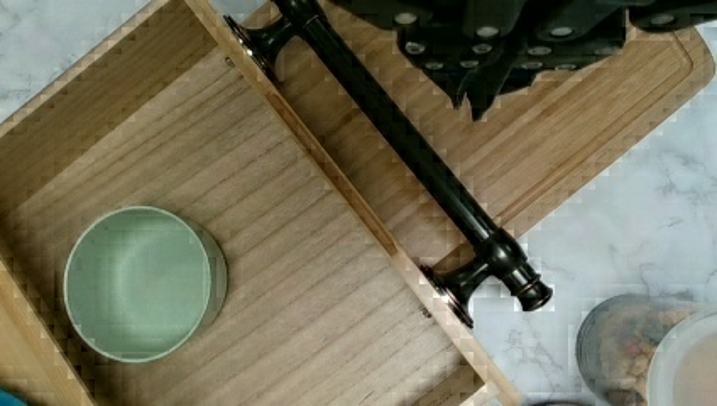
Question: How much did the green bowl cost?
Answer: Can't tell from the photo.

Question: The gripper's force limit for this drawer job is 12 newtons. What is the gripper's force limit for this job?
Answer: 12 newtons.

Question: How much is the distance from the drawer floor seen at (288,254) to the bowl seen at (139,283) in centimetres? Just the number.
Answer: 12.3

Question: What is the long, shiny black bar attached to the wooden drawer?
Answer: A drawer handle.

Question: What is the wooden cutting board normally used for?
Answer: It is used as a surface for chopping and slicing food.

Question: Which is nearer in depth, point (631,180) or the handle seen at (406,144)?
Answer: handle seen at (406,144)

